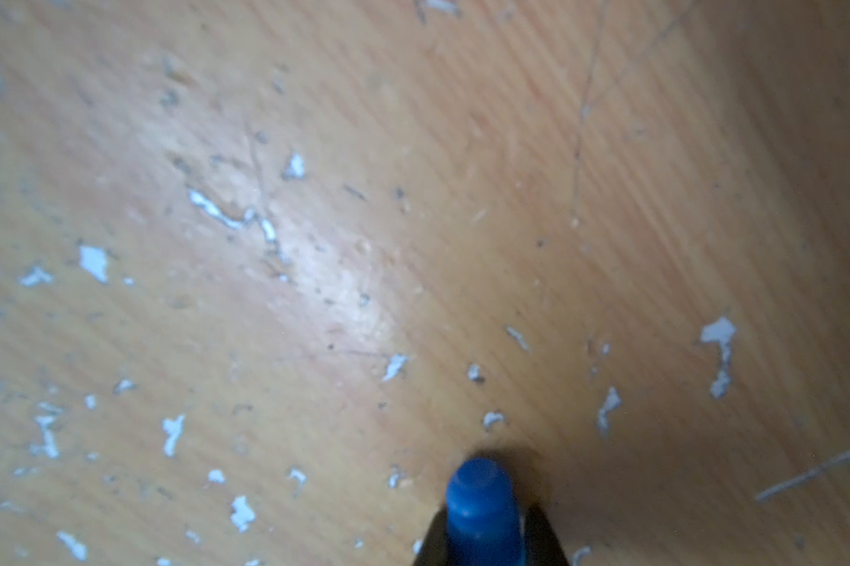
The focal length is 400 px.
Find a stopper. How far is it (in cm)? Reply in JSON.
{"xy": [485, 523], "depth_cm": 7.9}
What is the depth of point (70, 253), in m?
0.071
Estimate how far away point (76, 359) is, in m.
0.080
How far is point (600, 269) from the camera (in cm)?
6.8
